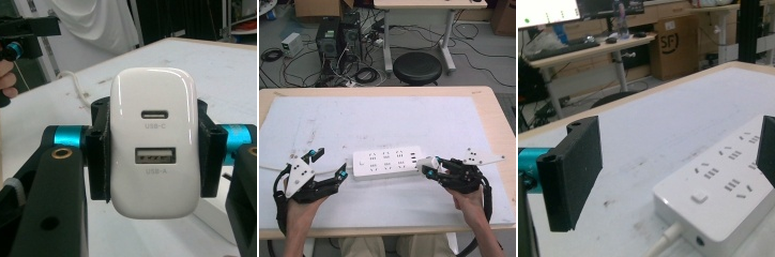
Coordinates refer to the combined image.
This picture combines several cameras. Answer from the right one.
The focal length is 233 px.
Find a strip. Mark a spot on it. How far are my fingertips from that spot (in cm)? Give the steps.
Where the fingertips would meet: pixel (680, 132), depth ≈ 11.2 cm
Strip: pixel (724, 181), depth ≈ 23.0 cm
Forward = object depth - fingertip depth = 23.0 - 11.2 = 11.8 cm
Right of the fingertips ≈ 5.4 cm
Down from the fingertips ≈ 5.1 cm
Distance = √(forward² + right² + down²) = √(11.8² + 5.4² + 5.1²) = 13.9 cm
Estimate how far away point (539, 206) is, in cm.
27.1
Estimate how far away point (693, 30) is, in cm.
263.7
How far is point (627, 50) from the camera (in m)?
2.267
